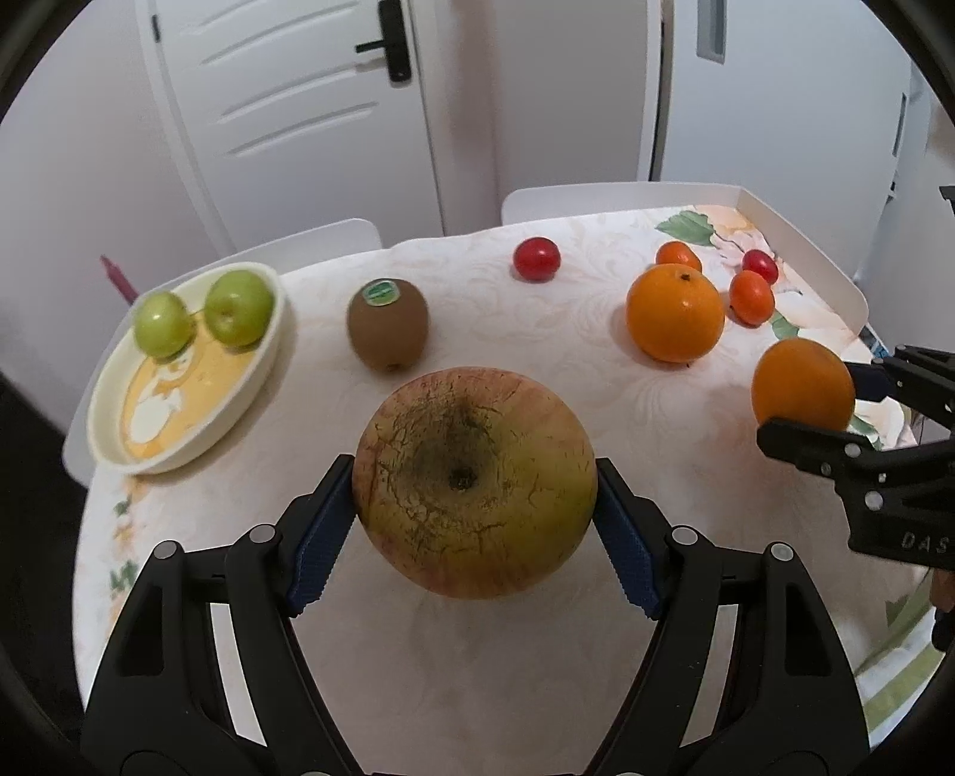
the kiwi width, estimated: 5 cm
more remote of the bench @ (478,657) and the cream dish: the cream dish
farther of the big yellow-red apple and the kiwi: the kiwi
